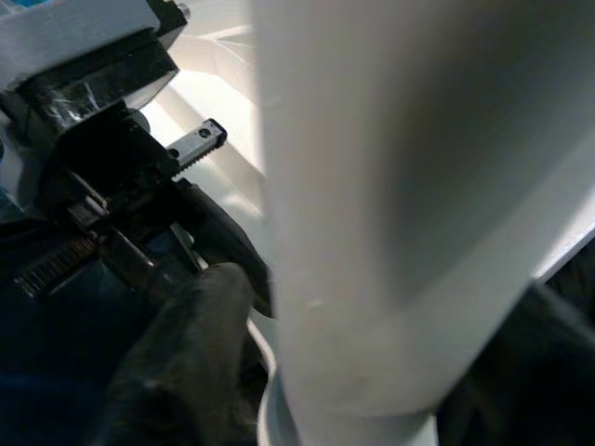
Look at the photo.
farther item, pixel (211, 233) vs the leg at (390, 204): pixel (211, 233)
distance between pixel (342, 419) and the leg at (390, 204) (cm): 4
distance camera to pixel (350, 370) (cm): 6
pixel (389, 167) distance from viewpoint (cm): 6
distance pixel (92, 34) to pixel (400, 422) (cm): 10
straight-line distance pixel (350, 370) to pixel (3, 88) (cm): 9
